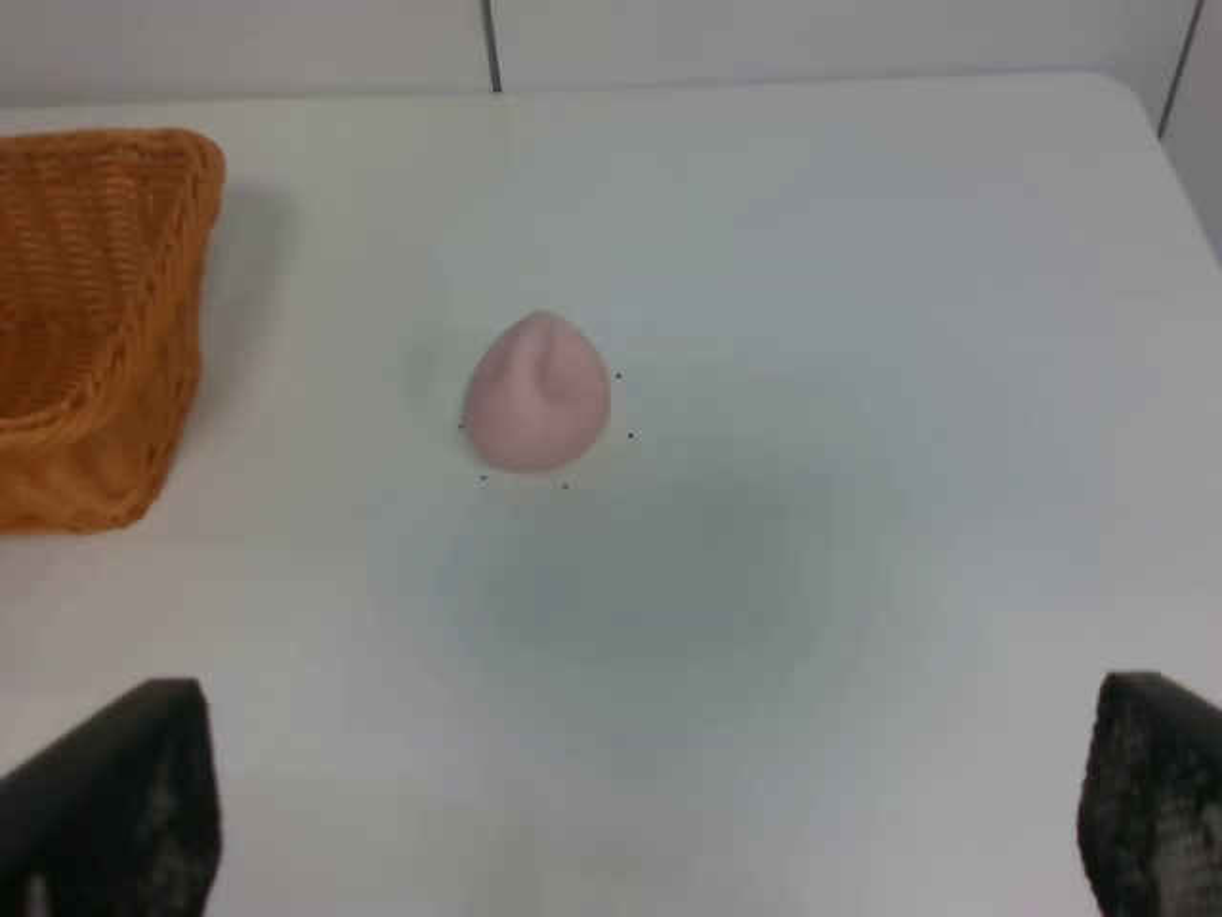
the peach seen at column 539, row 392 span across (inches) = 2.7
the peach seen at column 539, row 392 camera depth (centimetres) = 47.4
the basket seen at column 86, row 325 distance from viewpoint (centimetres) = 55.3
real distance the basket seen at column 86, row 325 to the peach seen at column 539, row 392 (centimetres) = 23.6
